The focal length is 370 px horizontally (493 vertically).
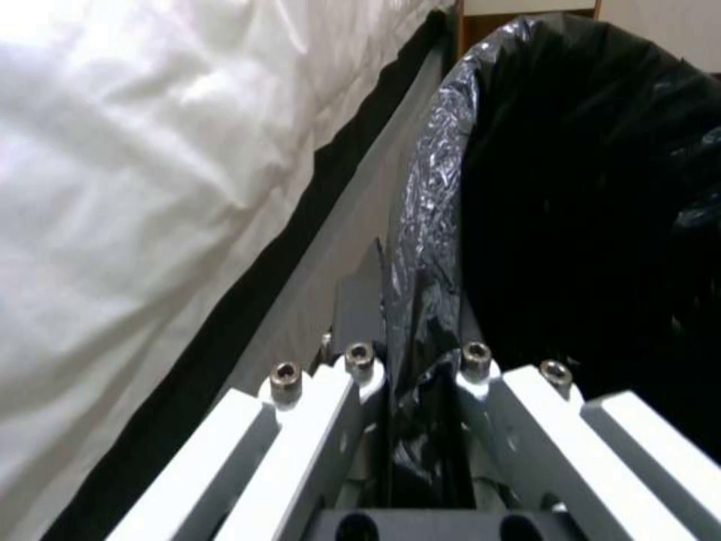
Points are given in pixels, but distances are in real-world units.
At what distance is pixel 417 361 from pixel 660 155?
16.4 centimetres

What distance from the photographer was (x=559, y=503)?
0.215 feet

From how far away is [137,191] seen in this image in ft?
0.779

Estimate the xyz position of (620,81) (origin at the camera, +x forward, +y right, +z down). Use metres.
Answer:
(0.160, 0.115, -0.062)

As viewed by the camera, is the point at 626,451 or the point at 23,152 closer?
the point at 626,451

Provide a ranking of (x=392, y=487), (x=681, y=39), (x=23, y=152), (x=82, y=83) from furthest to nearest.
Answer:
(x=681, y=39)
(x=82, y=83)
(x=23, y=152)
(x=392, y=487)

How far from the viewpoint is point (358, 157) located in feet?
2.428

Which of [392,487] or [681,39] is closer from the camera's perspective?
[392,487]

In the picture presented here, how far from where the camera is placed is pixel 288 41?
367mm

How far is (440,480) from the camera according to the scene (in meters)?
0.088

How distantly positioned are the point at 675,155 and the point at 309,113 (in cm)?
34.5

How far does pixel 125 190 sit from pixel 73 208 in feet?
0.102

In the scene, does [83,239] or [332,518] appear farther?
[83,239]

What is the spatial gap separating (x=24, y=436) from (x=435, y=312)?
0.753 ft

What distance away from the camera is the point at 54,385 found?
204mm

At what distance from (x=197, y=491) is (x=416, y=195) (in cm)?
7.9

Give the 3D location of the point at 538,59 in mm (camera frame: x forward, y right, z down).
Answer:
(145, 72, -63)

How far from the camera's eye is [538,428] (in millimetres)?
69

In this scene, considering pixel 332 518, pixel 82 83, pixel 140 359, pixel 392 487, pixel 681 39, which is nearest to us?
pixel 332 518

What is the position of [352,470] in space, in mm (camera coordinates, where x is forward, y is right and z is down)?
(92, -2, 38)

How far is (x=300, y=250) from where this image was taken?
554 mm

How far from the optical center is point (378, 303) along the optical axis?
11.0 cm

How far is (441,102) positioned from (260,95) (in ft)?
0.837
